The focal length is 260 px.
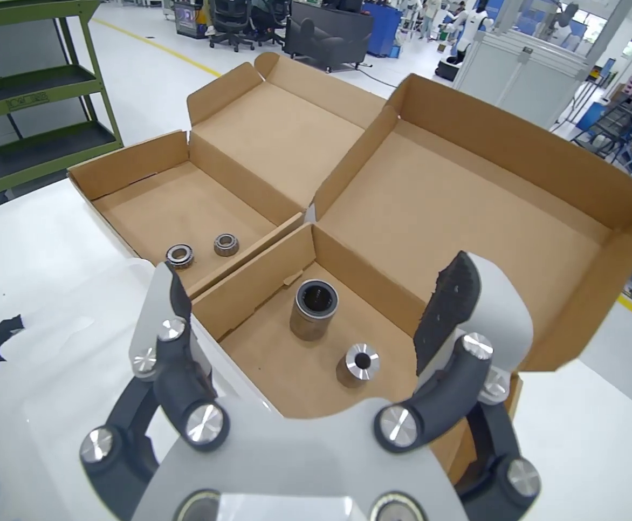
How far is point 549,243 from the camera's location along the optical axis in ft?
0.953

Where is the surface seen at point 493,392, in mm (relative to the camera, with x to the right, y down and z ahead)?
(53, 40, 76)

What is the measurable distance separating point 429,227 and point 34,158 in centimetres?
174.9

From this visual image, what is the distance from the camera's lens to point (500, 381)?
0.077m

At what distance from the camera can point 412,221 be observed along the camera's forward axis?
335mm

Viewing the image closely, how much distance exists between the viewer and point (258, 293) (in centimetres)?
33.9

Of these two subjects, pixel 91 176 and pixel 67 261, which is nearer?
pixel 67 261

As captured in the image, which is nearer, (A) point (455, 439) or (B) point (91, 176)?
(A) point (455, 439)

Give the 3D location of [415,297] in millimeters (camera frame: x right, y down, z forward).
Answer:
(121, 46, 320)

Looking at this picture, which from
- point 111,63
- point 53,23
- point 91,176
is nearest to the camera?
point 91,176

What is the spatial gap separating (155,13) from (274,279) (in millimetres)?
5787

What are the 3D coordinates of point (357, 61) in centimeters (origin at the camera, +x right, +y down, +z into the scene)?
(52.4, -256.3, 313.7)

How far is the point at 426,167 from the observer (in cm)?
34.1

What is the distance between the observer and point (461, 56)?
3815 mm

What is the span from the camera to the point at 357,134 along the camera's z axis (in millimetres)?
462

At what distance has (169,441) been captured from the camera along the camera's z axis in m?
0.256

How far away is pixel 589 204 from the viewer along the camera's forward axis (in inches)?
10.80

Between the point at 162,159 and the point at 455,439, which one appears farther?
the point at 162,159

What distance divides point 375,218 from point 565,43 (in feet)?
9.389

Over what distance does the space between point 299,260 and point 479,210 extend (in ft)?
0.810

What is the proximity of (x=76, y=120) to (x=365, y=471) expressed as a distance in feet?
6.542

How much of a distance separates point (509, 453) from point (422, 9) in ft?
23.107

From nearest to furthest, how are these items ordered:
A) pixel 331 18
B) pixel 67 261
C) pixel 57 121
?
pixel 67 261, pixel 57 121, pixel 331 18
